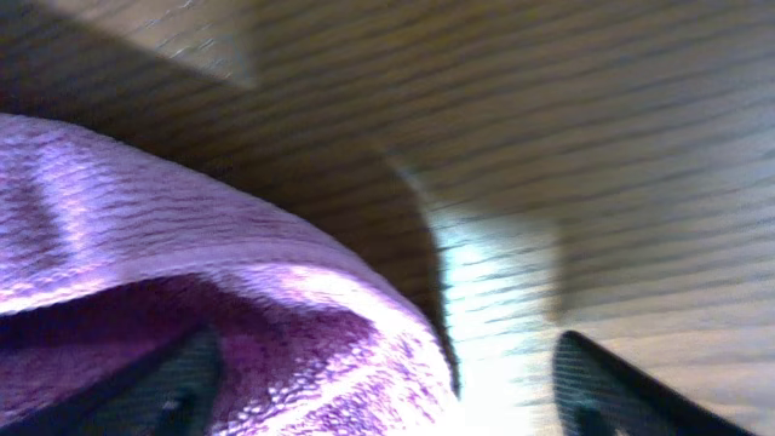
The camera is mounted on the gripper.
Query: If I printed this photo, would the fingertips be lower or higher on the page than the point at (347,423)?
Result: higher
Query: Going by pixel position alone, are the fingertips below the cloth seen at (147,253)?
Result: yes
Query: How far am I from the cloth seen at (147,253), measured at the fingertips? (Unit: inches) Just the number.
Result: 2.2
